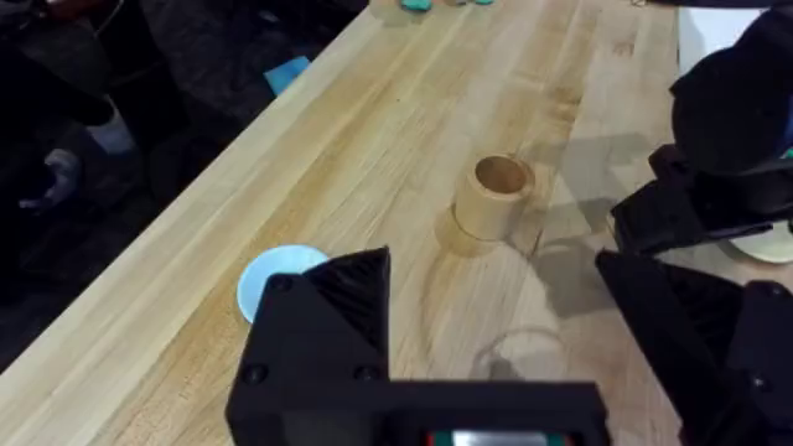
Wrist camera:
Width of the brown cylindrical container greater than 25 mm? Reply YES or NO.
YES
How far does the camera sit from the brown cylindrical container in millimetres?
371 mm
